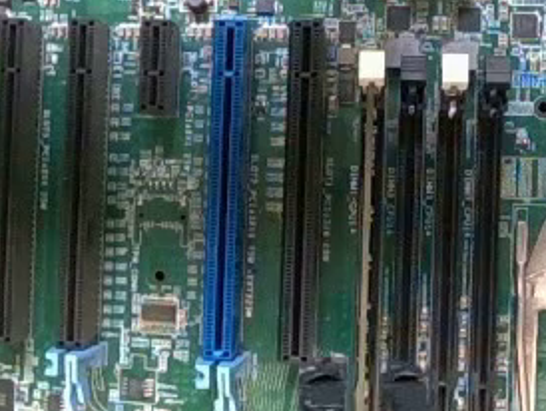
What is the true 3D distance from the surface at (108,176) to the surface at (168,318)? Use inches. 1.7 in
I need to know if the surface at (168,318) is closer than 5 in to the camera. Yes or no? no
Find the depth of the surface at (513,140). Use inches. 8.0 in
